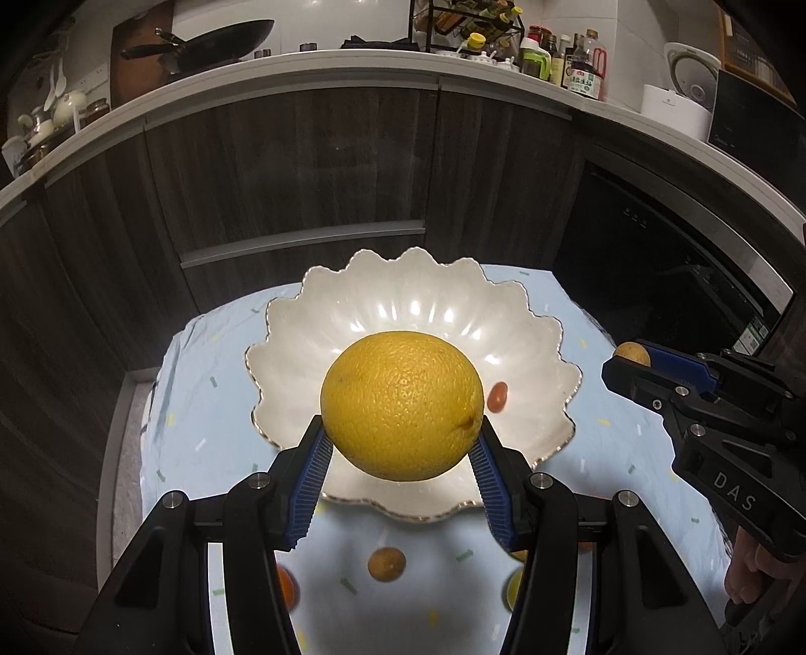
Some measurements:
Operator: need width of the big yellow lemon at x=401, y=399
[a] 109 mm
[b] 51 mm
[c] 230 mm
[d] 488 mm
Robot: [b] 51 mm
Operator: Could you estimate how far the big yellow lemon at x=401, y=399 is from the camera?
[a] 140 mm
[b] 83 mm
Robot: [b] 83 mm
